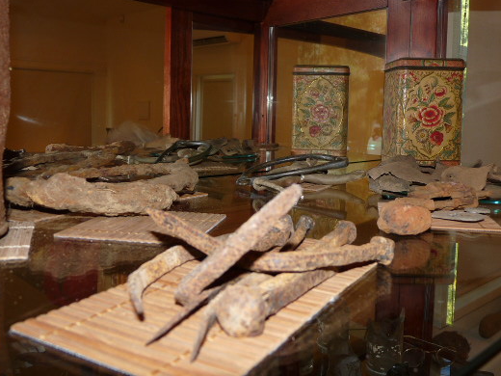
How much farther into the scene does the bamboo slat mat at (135, 228) lie than the rusty metal fragment at (236, 245) in cm? Number only.

17.3

How far off is the bundle of rusty nails at (258, 261) from whoever took this picture in cm? Number only.

31.9

Could you estimate how far the wooden slat mat at (169, 354) is from the camera in cm? Number only.

26.8

What's the camera depth reading for pixel (292, 284) in cm? Number only.

31.2

Note to self: check how much farther the bone-like fragment at (90, 195) is from the camera than pixel (287, 264). Report lengths in cm. Number only.

16.5

distance from camera to pixel (127, 239) in cm? Number only.

43.0

What is the Euclidean distance between the rusty metal fragment at (236, 245) and the bundle of rusty nails at (258, 261) in cm? Number only.

3.7

